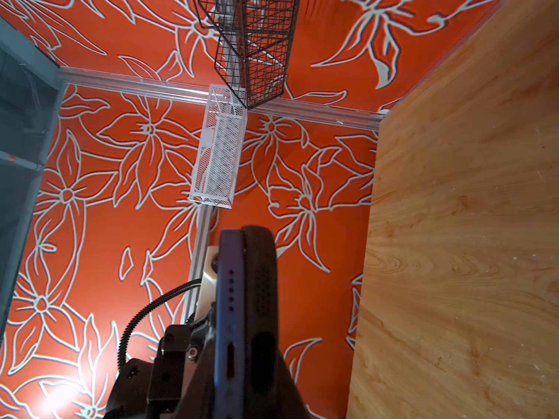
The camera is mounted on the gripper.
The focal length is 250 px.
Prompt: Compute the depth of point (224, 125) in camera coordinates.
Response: 63.2 centimeters

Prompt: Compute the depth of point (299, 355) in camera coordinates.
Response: 66.5 centimeters

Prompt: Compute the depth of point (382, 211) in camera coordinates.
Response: 60.7 centimeters

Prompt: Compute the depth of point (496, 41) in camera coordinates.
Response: 37.5 centimeters

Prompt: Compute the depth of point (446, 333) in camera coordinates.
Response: 37.3 centimeters

